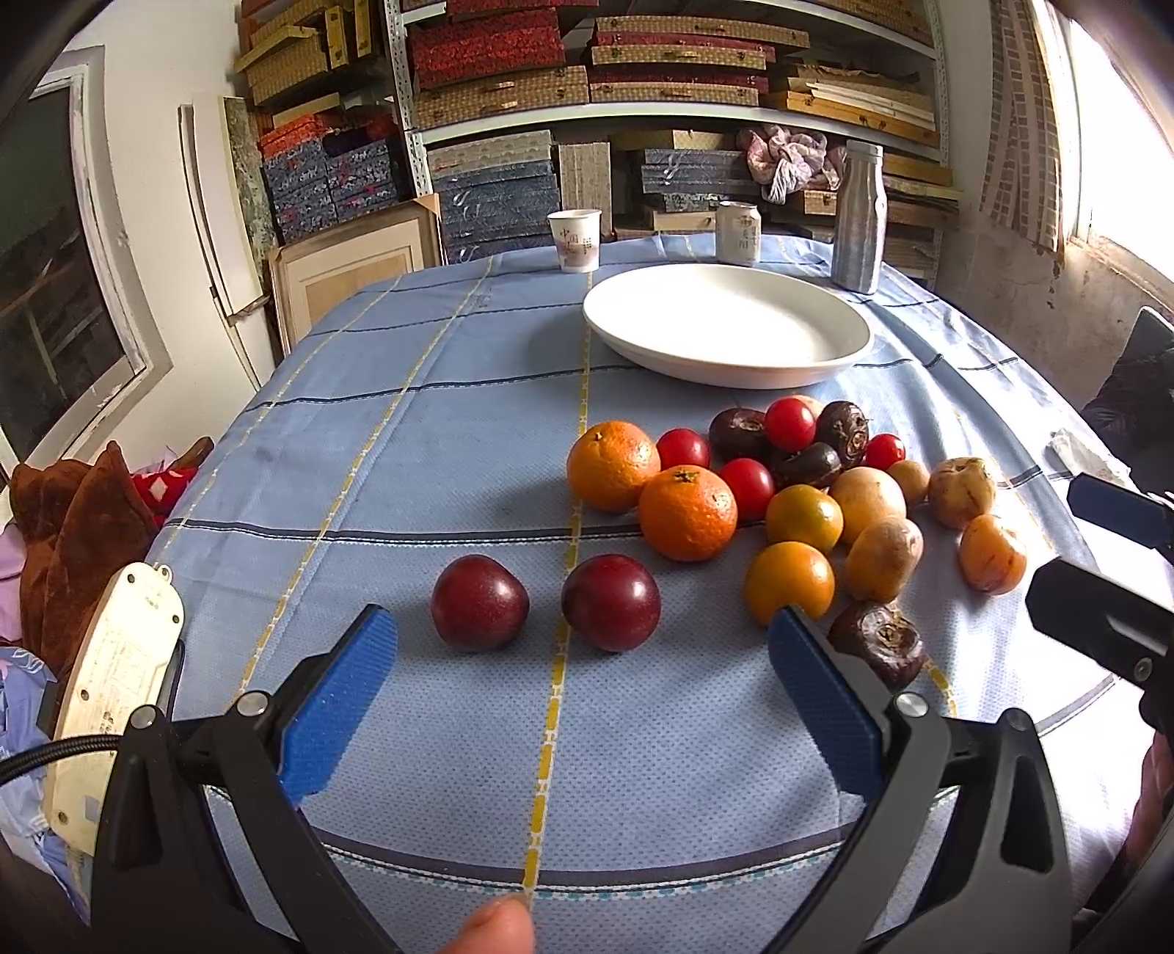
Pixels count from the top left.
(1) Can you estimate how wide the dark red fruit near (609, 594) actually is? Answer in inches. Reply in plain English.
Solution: I'd say 1.5 in.
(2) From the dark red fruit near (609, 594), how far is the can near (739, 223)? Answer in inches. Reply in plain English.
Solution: It comes to 21.9 in.
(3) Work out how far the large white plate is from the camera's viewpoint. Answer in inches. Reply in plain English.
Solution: About 14.9 in.
